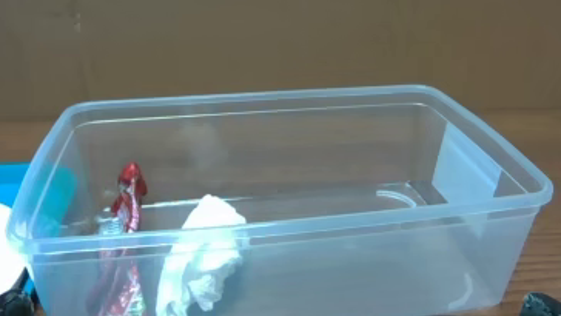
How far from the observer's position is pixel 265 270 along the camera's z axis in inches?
11.54

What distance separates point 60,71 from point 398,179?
1.351 feet

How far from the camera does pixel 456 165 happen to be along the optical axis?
0.409 meters

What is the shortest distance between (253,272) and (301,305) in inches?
1.83

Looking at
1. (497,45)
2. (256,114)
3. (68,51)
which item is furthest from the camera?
(497,45)

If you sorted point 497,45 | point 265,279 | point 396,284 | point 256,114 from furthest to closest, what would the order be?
point 497,45 > point 256,114 > point 396,284 > point 265,279

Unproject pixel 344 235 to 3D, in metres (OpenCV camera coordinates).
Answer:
(0.036, 0.043, 0.285)

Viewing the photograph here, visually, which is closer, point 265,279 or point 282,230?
point 282,230

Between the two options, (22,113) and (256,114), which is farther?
(22,113)

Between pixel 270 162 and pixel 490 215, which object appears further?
pixel 270 162

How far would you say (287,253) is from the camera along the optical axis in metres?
0.288

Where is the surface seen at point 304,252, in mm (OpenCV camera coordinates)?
(14, 54, 290)

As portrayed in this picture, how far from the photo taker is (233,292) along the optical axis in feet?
0.984

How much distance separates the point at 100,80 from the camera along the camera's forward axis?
603 millimetres

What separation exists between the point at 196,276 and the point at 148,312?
0.130 feet

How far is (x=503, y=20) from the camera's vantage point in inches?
24.37

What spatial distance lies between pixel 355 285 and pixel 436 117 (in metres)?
0.187

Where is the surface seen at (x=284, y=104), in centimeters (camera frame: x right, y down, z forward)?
(0.3, -4.7, 43.4)

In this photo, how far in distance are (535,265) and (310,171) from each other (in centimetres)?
19.9

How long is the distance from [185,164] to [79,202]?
9.5cm

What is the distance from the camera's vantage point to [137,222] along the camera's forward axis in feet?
1.221

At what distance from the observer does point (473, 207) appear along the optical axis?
0.298 meters

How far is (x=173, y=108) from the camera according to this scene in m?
0.418
